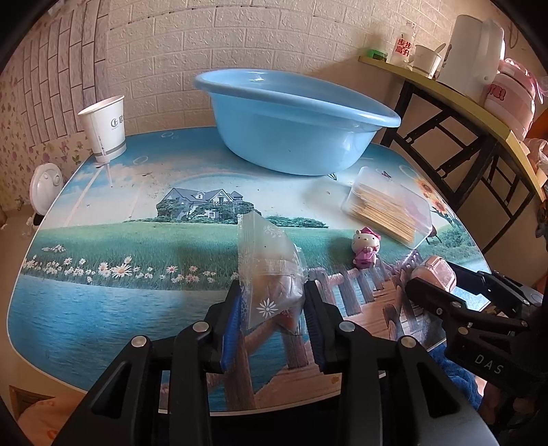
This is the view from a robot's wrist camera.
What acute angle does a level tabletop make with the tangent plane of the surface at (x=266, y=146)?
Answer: 75°
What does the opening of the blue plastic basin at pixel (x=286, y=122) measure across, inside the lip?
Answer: 241 mm
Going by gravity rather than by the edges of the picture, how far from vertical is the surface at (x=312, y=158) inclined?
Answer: 17°
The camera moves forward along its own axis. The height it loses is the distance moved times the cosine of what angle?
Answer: 45°
